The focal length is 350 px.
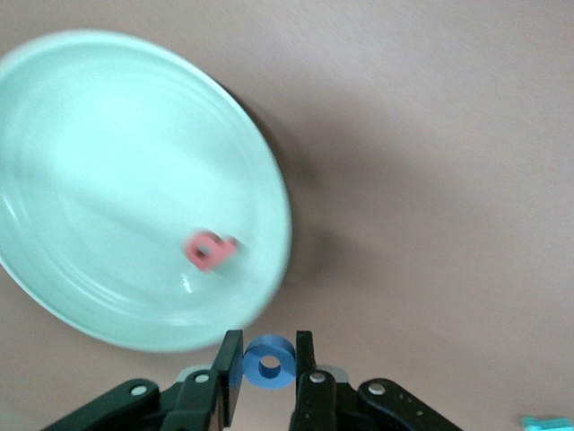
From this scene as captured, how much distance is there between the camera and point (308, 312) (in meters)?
0.252

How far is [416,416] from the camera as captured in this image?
3.76 inches

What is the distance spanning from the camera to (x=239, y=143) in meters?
0.198

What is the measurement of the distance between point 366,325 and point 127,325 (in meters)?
0.172

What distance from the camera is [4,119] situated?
0.196 meters

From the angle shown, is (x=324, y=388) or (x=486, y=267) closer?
(x=324, y=388)

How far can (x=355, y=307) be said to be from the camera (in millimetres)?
247

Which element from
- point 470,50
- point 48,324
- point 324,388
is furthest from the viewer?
point 48,324

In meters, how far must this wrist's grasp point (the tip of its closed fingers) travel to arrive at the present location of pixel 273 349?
0.014

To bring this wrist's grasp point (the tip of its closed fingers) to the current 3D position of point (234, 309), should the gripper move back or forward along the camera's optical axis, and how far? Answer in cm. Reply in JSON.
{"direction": "forward", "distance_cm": 6.8}

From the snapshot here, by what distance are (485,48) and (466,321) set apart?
0.175 metres

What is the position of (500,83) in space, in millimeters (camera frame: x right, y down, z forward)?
(114, -73, 185)

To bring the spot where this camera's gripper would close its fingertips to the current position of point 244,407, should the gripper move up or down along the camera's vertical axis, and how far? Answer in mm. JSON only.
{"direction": "down", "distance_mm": 97}

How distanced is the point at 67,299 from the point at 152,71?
169 mm

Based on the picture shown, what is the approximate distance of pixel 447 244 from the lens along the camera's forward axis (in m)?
0.223

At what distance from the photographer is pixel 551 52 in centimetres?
17.8

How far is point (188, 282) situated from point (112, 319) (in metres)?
0.063

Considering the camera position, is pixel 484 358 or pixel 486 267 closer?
pixel 486 267

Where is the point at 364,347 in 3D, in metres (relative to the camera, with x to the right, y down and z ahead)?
(0.056, 0.096, 0.259)

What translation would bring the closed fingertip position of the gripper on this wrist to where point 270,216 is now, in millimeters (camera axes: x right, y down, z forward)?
(-1, -64, 43)

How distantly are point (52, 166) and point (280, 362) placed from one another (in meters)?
0.186

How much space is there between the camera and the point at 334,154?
20.8 centimetres

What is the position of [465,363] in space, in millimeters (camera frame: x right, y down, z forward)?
(130, 107, 256)

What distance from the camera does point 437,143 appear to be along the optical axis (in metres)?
0.200

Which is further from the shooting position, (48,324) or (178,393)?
(48,324)

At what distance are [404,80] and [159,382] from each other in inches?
11.58

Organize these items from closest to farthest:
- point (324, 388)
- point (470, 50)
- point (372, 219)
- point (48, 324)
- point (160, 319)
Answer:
point (324, 388), point (470, 50), point (372, 219), point (160, 319), point (48, 324)
